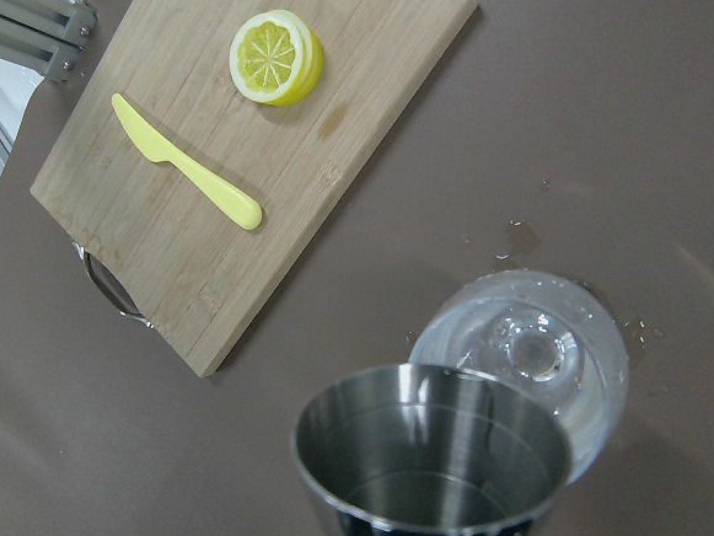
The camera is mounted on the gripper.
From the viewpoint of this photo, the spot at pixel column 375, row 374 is 20.3 cm away.
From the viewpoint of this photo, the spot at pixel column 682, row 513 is 32.6 cm away.
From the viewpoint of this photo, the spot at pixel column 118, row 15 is 48.1 cm away.
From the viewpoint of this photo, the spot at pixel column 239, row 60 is 39.7 cm away.
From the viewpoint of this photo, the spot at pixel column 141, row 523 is 48.5 cm away.
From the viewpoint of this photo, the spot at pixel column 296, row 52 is 37.9 cm away.
